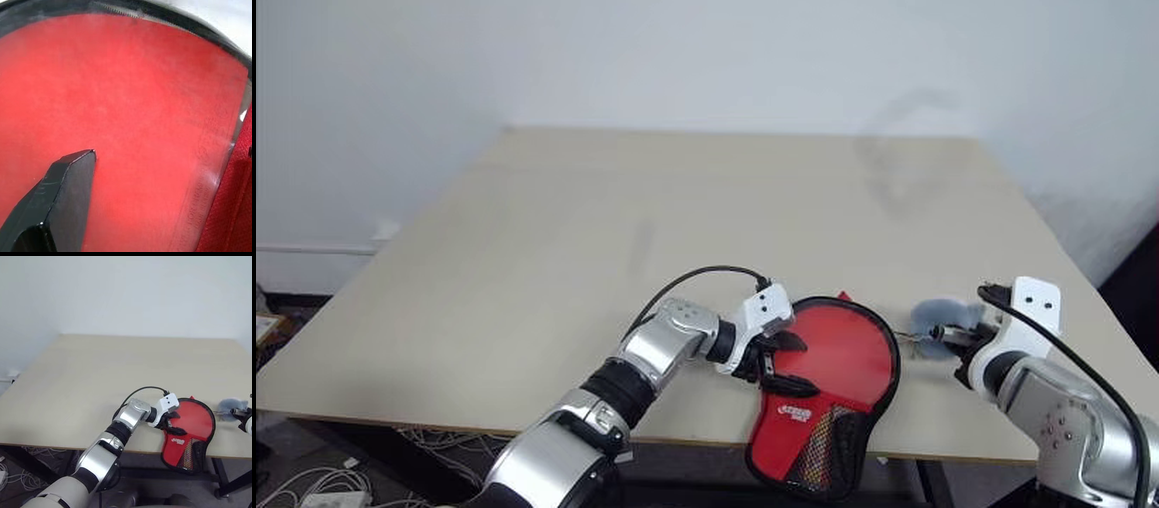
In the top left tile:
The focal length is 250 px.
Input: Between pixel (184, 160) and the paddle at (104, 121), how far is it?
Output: 0.041 m
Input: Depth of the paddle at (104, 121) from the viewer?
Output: 0.119 m
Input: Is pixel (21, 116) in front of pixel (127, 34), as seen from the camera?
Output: yes
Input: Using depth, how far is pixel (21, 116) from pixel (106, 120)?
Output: 0.039 m
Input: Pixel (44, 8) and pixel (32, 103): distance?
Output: 0.066 m
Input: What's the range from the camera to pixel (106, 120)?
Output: 0.119 m
